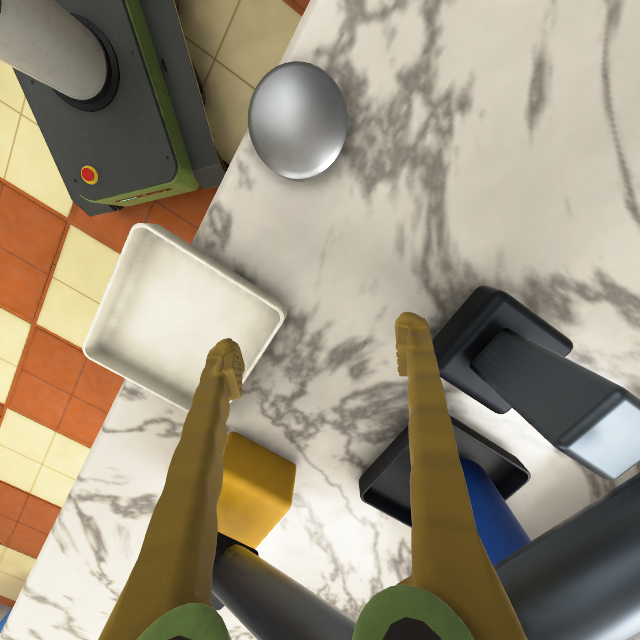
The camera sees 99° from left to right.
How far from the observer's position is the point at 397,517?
0.27m

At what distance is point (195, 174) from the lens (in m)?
0.84

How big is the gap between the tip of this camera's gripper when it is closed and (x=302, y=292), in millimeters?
69

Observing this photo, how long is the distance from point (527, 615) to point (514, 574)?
0.01 metres

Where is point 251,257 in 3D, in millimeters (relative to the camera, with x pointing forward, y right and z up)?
(222, -56, 51)

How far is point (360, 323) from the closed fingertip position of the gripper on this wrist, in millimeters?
74

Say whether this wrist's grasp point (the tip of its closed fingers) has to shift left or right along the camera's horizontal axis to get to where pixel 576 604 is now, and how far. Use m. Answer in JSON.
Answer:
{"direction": "right", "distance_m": 0.084}

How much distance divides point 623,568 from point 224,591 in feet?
0.66

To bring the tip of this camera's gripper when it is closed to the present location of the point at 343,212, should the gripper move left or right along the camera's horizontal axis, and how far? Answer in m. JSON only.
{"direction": "right", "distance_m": 0.020}

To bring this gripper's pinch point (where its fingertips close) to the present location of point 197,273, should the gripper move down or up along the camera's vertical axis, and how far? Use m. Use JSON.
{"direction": "up", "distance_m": 0.053}

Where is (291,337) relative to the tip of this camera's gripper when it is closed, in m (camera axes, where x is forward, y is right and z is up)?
(0.069, -0.024, -0.001)

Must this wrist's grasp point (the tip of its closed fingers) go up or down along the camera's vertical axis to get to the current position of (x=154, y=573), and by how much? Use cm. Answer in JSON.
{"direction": "down", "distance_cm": 3.5}

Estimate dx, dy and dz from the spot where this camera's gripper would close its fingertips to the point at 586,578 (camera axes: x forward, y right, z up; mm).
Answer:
(-84, 89, -70)

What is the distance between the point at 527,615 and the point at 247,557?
16.2cm

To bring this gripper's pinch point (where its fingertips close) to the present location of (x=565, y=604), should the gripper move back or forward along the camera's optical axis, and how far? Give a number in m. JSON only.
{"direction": "back", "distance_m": 0.086}

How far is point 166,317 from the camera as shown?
236 millimetres

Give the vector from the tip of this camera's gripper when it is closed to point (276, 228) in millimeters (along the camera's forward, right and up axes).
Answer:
(42, -33, 87)

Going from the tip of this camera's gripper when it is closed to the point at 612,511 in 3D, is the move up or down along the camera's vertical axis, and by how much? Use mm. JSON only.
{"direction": "down", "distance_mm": 54}

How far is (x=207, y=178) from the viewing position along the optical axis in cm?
85.9

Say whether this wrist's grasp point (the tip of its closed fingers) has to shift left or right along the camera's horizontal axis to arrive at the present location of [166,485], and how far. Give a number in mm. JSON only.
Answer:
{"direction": "left", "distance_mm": 41}
